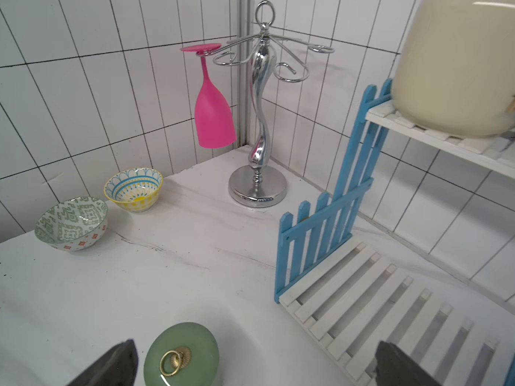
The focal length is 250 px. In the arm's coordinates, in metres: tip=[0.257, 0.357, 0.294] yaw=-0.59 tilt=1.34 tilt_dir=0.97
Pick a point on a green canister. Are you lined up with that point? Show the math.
Green canister: at (182, 372)
Going straight down, the gripper lands: below the image
Error right in the image ≈ -0.069 m
Error up in the image ≈ 0.062 m
Image right, in the arm's axes = (cos(yaw), sin(yaw)) = (cos(-0.59), sin(-0.59)) = (0.831, -0.556)
Image up, in the arm's axes = (-sin(yaw), cos(yaw)) = (0.556, 0.831)
Move = error right * image right + error up * image up = -0.069 * (0.831, -0.556) + 0.062 * (0.556, 0.831) = (-0.023, 0.090) m
New position = tip + move = (0.257, 0.357) + (-0.023, 0.090) = (0.234, 0.447) m
Distance to move = sqrt((-0.023)^2 + 0.090^2) = 0.093 m
Lined up (within 0.02 m)? 0.093 >= 0.02, so no
